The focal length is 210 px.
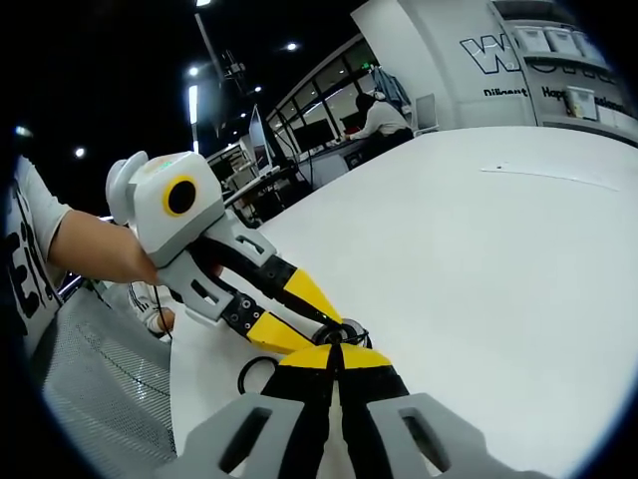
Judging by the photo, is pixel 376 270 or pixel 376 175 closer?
pixel 376 270

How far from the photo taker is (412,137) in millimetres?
1561

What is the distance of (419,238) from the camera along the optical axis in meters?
0.22

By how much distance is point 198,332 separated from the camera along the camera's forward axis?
0.24 m

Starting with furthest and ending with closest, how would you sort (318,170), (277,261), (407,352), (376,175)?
(318,170) → (376,175) → (277,261) → (407,352)

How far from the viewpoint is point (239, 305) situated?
0.12 metres

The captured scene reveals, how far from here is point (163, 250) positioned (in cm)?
10.9

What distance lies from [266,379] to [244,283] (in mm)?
189

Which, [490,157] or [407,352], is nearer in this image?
[407,352]

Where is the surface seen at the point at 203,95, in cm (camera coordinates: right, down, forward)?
(-180.0, -218.1, 207.7)

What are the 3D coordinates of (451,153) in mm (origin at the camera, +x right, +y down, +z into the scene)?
(314, -239, 441)

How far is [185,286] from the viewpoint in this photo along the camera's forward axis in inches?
4.67

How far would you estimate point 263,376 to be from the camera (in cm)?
14.6

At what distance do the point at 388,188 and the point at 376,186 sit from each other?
0.04 m

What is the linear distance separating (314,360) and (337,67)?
371.4 cm

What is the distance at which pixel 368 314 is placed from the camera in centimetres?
16.2

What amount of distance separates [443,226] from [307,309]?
0.18 metres
